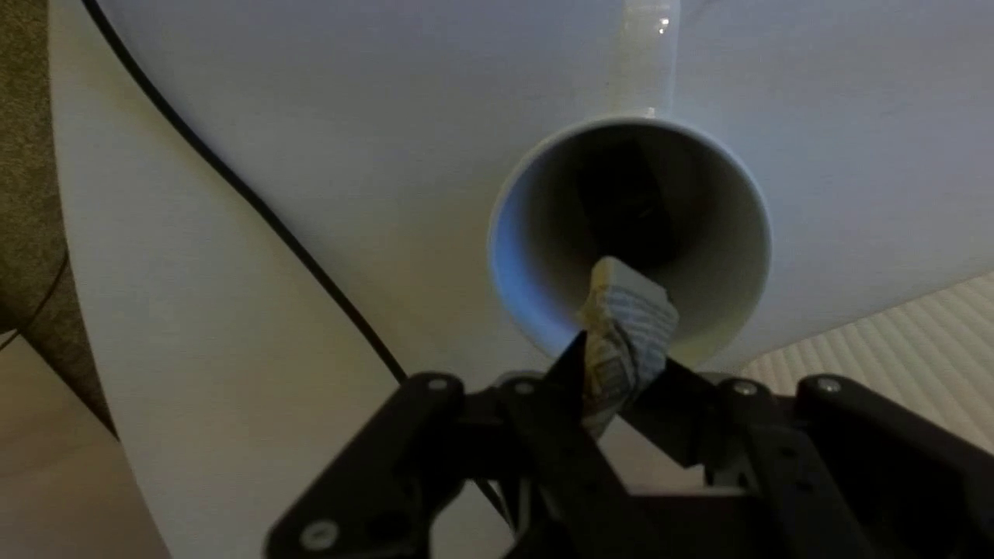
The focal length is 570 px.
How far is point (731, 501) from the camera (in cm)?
9.0
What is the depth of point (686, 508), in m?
0.09
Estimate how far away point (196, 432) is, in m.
0.40
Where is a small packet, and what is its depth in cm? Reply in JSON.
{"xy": [633, 314], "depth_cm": 13.9}
